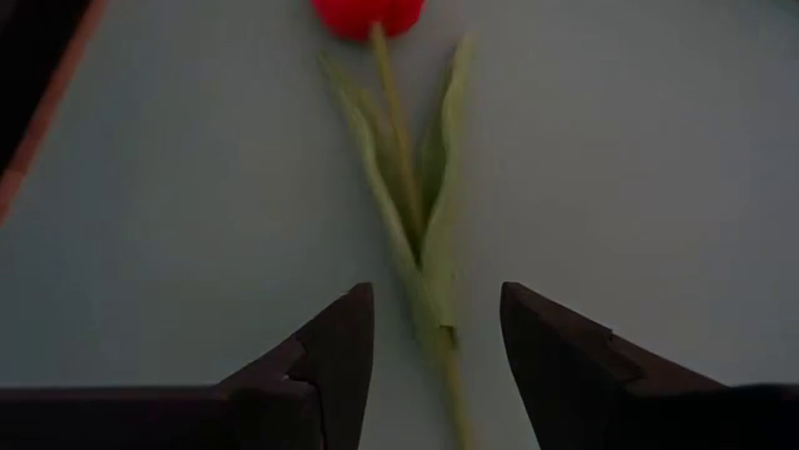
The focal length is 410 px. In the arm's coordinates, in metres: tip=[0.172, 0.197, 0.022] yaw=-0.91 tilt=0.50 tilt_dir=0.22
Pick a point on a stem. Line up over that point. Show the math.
Stem: at (415, 224)
Going straight down, the gripper lands at: (403, 291)
Offset right in the image ≈ 0.004 m
Offset up in the image ≈ 0.025 m
Image right, in the arm's axes = (cos(yaw), sin(yaw)) = (cos(-0.91), sin(-0.91)) = (0.614, -0.790)
Image up, in the arm's axes = (-sin(yaw), cos(yaw)) = (0.790, 0.614)
Move = offset right × image right + offset up × image up = 0.004 × (0.614, -0.790) + 0.025 × (0.790, 0.614) = (0.022, 0.012) m
Target = tip + move = (0.172, 0.197) + (0.022, 0.012) = (0.194, 0.209) m
Length of the move = √(0.022² + 0.012²) = 0.025 m
Already lined up (within 0.02 m)? 0.025 ≥ 0.02, so no
